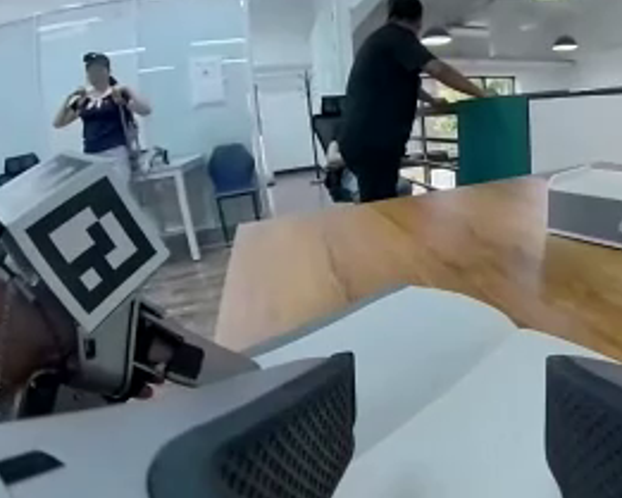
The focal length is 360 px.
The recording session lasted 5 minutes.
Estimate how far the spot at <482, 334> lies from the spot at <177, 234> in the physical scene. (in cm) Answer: 382 cm
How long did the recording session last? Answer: The recording session lasted 5 minutes.
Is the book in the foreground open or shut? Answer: Open
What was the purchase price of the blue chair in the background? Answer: The price of the chair cannot be determined from the photo.
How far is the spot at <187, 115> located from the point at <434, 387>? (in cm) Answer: 393 cm
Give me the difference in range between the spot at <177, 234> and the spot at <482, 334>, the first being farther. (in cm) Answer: 352 cm
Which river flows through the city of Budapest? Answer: The Danube
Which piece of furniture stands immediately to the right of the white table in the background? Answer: A blue chair
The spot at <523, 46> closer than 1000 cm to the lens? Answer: yes
